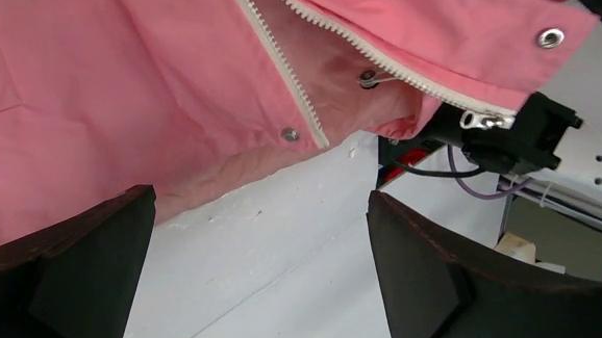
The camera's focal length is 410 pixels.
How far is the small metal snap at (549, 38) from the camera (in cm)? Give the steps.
True size ≈ 1.3 cm
Edges: (536, 38), (563, 38)
Apparent size = 563 - 536 = 27 px
Distance from the camera = focal length * true size / apparent size = 410 * 1.3 / 27 = 19.7 cm
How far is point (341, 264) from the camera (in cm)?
52.6
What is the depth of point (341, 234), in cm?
50.0
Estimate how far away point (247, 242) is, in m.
0.394
